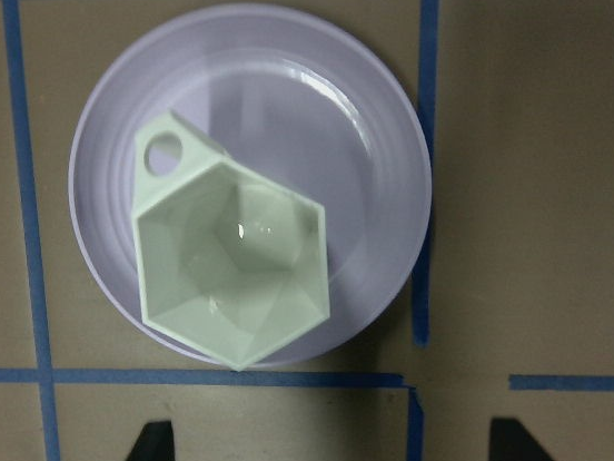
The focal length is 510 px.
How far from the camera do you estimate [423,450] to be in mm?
328

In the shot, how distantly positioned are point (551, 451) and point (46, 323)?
330mm

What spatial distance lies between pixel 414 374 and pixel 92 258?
0.675ft

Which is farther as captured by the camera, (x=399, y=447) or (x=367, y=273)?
(x=399, y=447)

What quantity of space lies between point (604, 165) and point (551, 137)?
0.04m

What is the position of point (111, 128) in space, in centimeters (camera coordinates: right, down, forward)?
(-11.1, -5.8, 29.0)

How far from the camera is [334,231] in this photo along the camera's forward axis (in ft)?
0.98

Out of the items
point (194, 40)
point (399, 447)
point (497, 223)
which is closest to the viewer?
point (194, 40)

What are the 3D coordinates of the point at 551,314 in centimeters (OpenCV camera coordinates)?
(14.6, 5.0, 31.0)

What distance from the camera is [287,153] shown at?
0.970 feet

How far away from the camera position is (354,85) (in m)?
0.28

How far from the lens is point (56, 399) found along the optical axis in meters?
0.33

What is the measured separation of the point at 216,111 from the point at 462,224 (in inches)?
6.16

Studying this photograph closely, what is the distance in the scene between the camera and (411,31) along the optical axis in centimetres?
28.6

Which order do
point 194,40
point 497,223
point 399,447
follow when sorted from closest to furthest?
point 194,40, point 497,223, point 399,447

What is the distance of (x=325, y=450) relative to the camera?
0.33m

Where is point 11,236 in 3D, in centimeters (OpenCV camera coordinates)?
(-18.4, 0.4, 31.6)

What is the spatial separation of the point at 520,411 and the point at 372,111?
8.10 inches

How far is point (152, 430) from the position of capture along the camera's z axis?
0.13 meters

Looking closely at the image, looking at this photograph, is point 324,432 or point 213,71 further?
point 324,432

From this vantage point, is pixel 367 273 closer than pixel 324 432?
Yes

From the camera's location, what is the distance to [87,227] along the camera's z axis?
29.5 centimetres

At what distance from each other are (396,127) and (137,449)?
207mm
